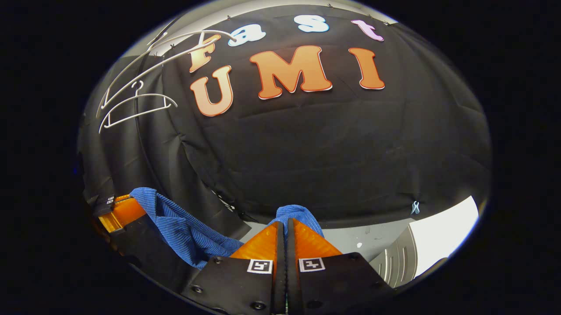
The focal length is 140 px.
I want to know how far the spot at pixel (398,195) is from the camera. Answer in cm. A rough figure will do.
Looking through the camera, the spot at pixel (398,195) is about 89cm away.
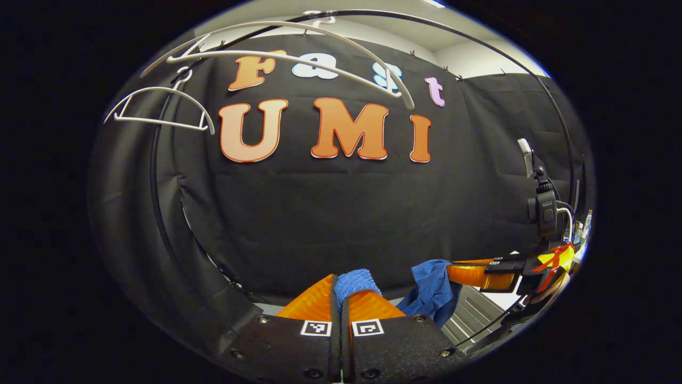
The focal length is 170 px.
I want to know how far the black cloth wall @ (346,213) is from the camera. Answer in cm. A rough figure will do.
Looking through the camera, the black cloth wall @ (346,213) is about 78cm away.
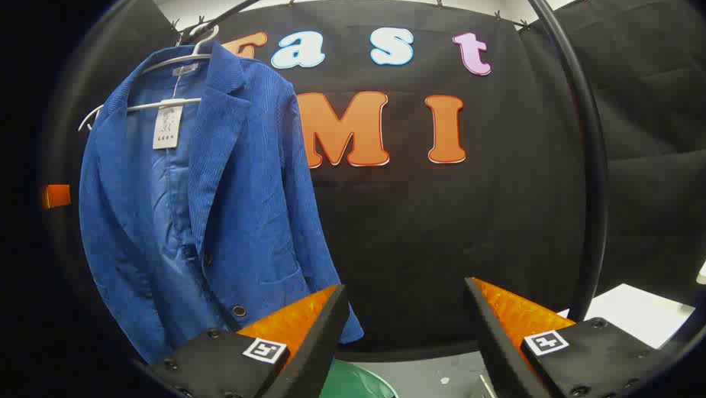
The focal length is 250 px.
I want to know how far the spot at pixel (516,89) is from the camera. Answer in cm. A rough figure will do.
Looking through the camera, the spot at pixel (516,89) is about 91cm away.
